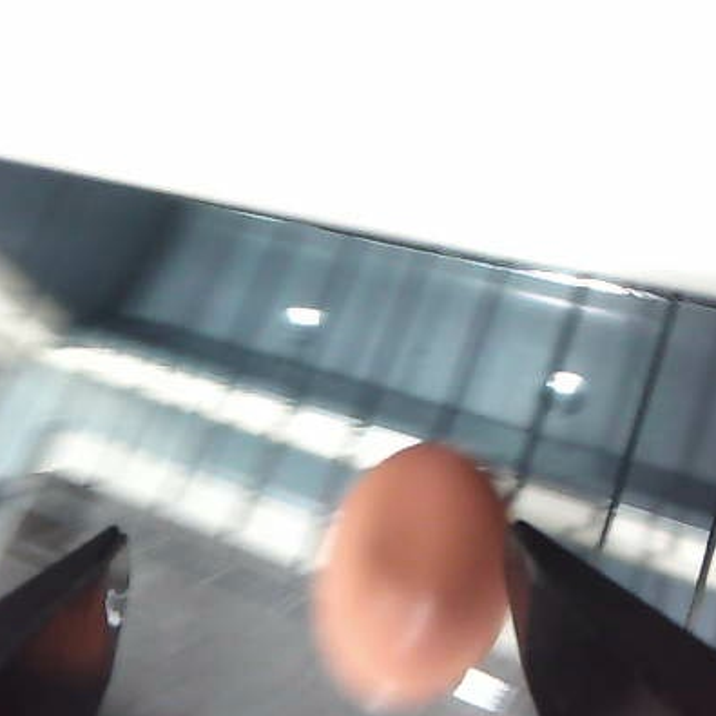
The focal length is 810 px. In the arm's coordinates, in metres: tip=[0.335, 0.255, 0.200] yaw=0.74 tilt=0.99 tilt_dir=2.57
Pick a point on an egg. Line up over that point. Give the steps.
Egg: at (406, 609)
Spot straight below the gripper: (432, 657)
Offset right in the image ≈ -0.005 m
Offset up in the image ≈ 0.010 m
Image right, in the arm's axes = (cos(yaw), sin(yaw)) = (cos(0.74), sin(0.74)) = (0.738, 0.674)
Image up, in the arm's axes = (-sin(yaw), cos(yaw)) = (-0.674, 0.738)
Move = offset right × image right + offset up × image up = -0.005 × (0.738, 0.674) + 0.010 × (-0.674, 0.738) = (-0.010, 0.004) m
Target = tip + move = (0.335, 0.255) + (-0.010, 0.004) = (0.325, 0.259) m
Distance to move = √((-0.010)² + 0.004²) = 0.011 m
Lined up before the move (within 0.02 m)? 0.011 < 0.02, so yes
